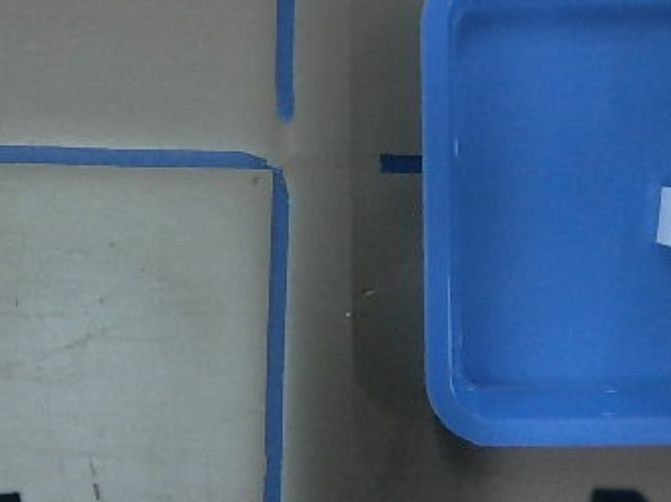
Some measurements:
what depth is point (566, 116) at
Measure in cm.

It's roughly 53.9 centimetres from the lens.

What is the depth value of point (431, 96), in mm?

That's 502 millimetres.

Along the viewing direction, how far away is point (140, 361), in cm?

Point (140, 361) sits about 53.9 centimetres away.

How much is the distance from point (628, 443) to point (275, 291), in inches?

roughly 8.2 inches

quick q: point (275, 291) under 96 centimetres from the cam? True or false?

true

